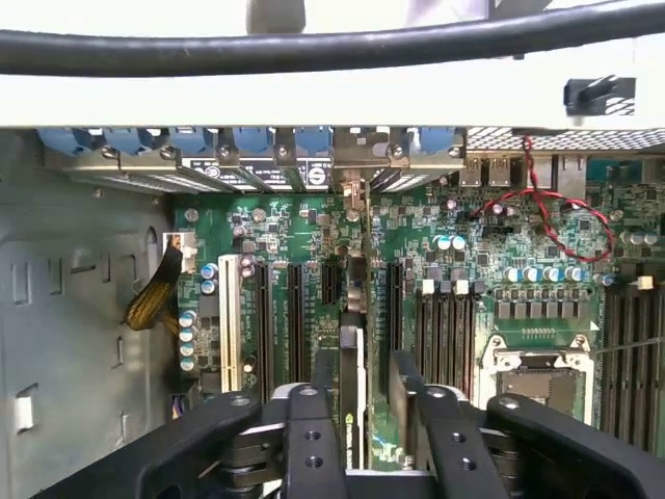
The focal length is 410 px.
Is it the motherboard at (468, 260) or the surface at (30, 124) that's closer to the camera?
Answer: Comparing the motherboard at (468, 260) with the surface at (30, 124), the nearer to the camera is the surface at (30, 124).
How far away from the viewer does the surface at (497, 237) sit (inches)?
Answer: The distance from the camera to the surface at (497, 237) is 10.2 inches.
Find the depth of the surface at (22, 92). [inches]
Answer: In this image, the depth of the surface at (22, 92) is roughly 3.9 inches.
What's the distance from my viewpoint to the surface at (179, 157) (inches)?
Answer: The distance between the lens and the surface at (179, 157) is 5.6 inches.
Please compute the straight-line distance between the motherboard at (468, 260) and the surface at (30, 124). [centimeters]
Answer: The motherboard at (468, 260) and the surface at (30, 124) are 23.0 centimeters apart.
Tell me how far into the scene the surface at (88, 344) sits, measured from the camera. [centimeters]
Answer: The distance between the lens and the surface at (88, 344) is 17.4 centimeters.
